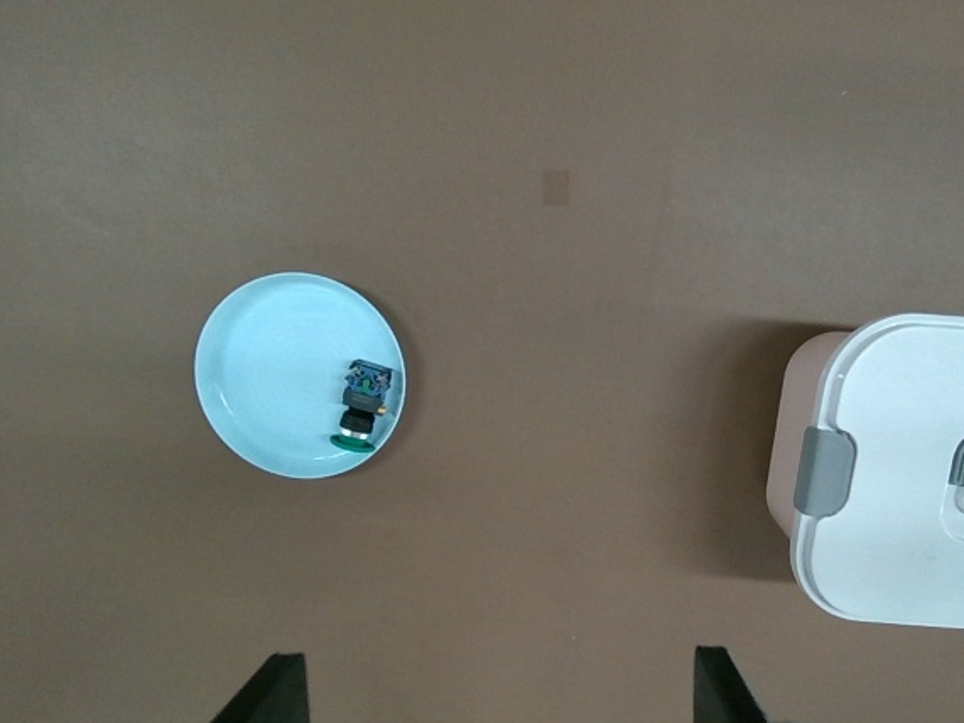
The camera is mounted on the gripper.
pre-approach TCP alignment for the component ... left 0.156 metres, then up 0.031 metres
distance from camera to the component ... 0.579 metres
